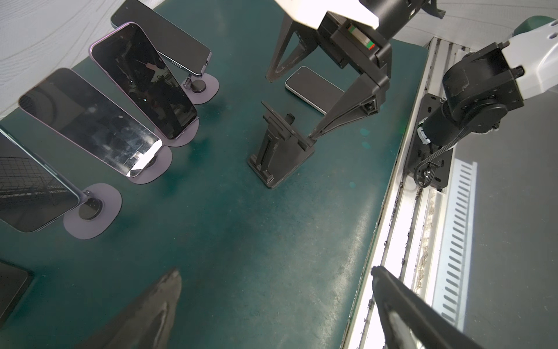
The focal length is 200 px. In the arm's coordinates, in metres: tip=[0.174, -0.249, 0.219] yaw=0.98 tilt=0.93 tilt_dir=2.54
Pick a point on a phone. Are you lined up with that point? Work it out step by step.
Phone: at (62, 102)
Where the gripper would land if lowered vertically: (272, 276)
Error right in the picture ≈ -0.268 m
Error up in the picture ≈ 0.189 m
Picture right, in the arm's axes = (cos(yaw), sin(yaw)) = (cos(0.98), sin(0.98)) = (0.557, 0.830)
Picture up, in the arm's axes = (-sin(yaw), cos(yaw)) = (-0.830, 0.557)
Move = error right · picture right + error up · picture up = -0.268 · (0.557, 0.830) + 0.189 · (-0.830, 0.557) = (-0.306, -0.117) m
Goal = tip + move = (0.174, -0.249) + (-0.306, -0.117) = (-0.132, -0.366) m
Length of the move = √((-0.306)² + (-0.117)²) = 0.328 m
Lined up (within 0.02 m)? 0.328 ≥ 0.02, so no
